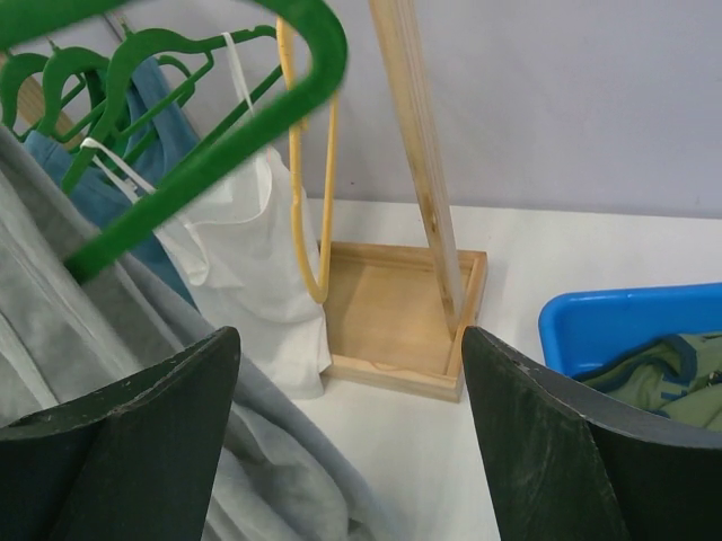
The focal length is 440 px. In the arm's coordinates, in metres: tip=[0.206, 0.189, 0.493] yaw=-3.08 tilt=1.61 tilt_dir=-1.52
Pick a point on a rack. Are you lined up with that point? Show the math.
Rack: at (415, 147)
Going straight down, the gripper lands: below the picture
Offset right in the picture ~ 0.027 m
Offset up in the picture ~ 0.274 m
Picture right, in the arm's axes = (cos(yaw), sin(yaw)) = (cos(-3.08), sin(-3.08)) = (-0.998, -0.062)
Picture up, in the arm's axes = (-sin(yaw), cos(yaw)) = (0.062, -0.998)
Move = offset right * picture right + offset up * picture up = 0.027 * (-0.998, -0.062) + 0.274 * (0.062, -0.998) = (-0.010, -0.275) m
New position = tip + move = (0.206, 0.189) + (-0.010, -0.275) = (0.196, -0.086) m
Distance to move = sqrt((-0.010)**2 + (-0.275)**2) = 0.275 m
Lined up (within 0.02 m)? 0.275 >= 0.02, so no
